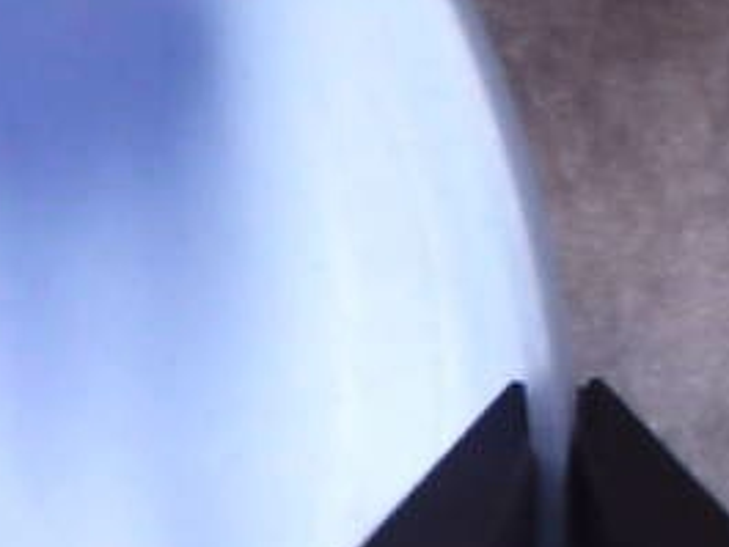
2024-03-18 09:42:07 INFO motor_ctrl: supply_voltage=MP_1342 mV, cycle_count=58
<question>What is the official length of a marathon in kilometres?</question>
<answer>42.195 kilometres</answer>
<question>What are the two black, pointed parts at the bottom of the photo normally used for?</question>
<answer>Gripping and holding objects</answer>
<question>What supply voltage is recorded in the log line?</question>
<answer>The recorded supply voltage is MP_1342 mV.</answer>
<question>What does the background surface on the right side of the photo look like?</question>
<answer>Mottled and brownish-grey</answer>
<question>distance from camera to pixel (471,174) (centimeters)?</question>
<answer>13.8</answer>
<question>What's the distance to pixel (576,482) from the camera position (centimeters)?</question>
<answer>10.7</answer>
<question>Estimate depth: the plate near (59,152). (Unit: centimeters)</question>
<answer>18.9</answer>
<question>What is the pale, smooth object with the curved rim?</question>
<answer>A dish, such as a plate or bowl</answer>
